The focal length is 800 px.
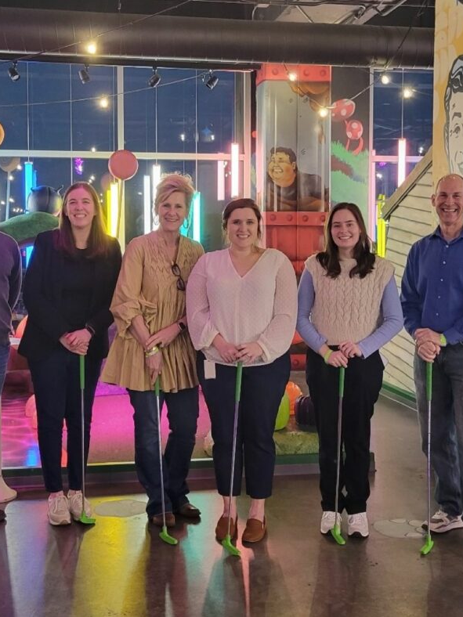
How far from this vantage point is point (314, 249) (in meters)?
9.66

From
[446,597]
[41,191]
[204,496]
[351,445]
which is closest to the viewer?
[446,597]

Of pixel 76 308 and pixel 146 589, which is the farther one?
pixel 76 308

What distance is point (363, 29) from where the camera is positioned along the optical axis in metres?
7.61

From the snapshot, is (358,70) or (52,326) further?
(358,70)

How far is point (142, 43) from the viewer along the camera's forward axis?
23.4 ft

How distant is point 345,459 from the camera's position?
3679 mm

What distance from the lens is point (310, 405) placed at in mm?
5351

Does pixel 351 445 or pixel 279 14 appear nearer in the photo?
pixel 351 445

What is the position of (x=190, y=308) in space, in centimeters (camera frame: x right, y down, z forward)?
(-18, 0, 352)

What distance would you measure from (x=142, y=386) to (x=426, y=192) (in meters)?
4.10

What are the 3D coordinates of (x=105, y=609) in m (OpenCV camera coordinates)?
(-0.46, 1.11, 2.93)

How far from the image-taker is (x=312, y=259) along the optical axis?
3.66m

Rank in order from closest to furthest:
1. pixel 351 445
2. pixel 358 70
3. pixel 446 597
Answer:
pixel 446 597 → pixel 351 445 → pixel 358 70

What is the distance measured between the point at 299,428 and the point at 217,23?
13.0ft

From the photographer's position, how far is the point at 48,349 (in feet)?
12.1

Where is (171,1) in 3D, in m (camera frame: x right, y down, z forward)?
(-0.72, -3.66, 9.57)

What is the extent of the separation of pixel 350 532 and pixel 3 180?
951 centimetres

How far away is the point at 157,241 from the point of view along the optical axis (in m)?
3.69

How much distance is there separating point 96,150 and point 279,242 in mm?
3764

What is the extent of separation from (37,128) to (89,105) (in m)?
0.84

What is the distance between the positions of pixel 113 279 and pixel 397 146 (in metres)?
9.23

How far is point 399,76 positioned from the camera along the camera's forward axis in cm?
1204
